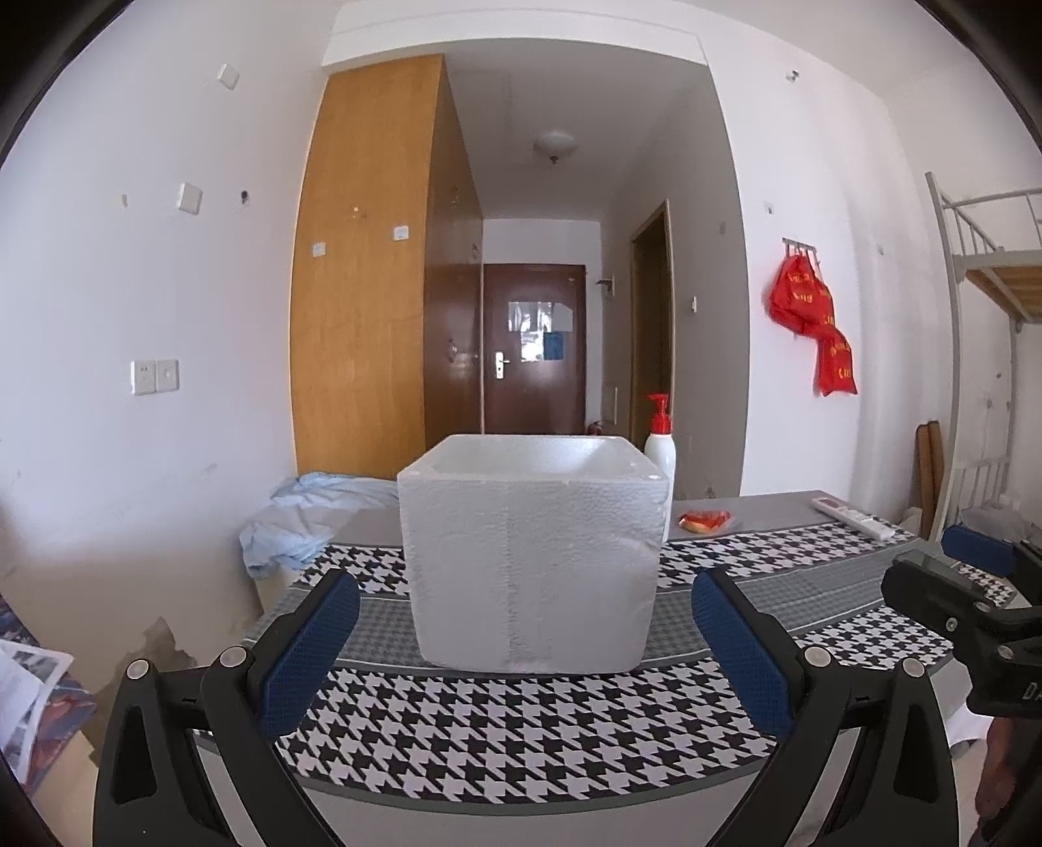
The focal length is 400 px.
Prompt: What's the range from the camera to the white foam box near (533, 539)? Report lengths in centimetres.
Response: about 25.1 cm

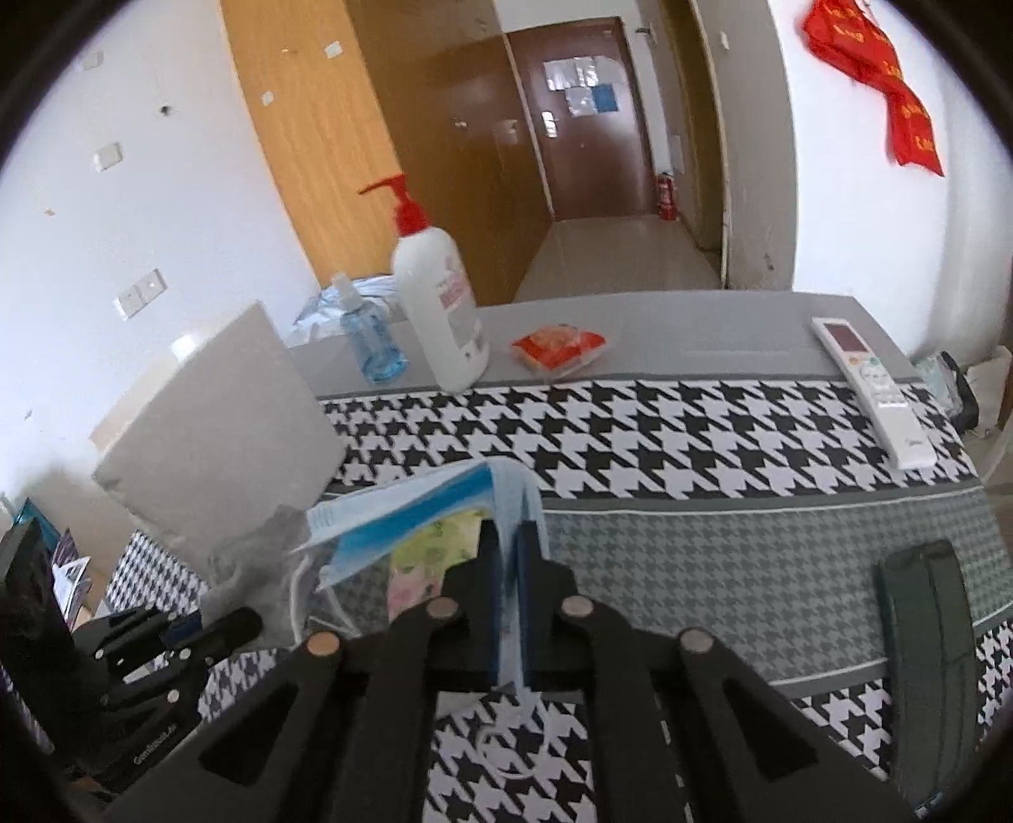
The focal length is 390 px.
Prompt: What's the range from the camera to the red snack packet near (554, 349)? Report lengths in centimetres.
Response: about 32.5 cm

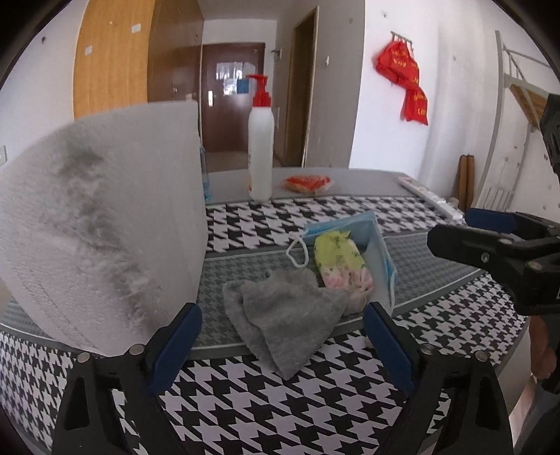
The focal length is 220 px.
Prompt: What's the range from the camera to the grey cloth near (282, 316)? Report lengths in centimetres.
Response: about 14.7 cm

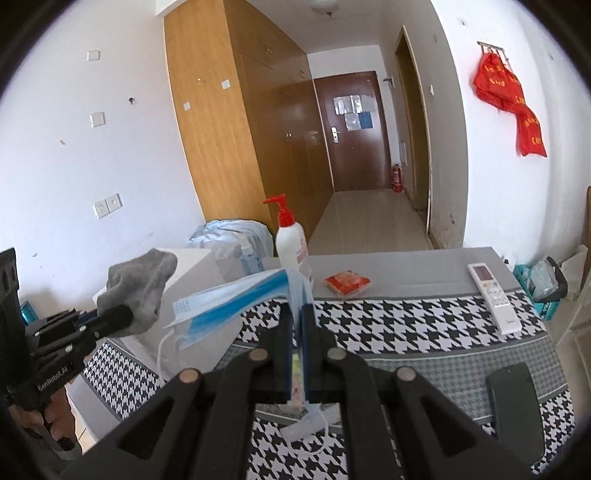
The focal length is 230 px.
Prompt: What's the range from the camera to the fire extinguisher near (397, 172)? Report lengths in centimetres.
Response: about 320.4 cm

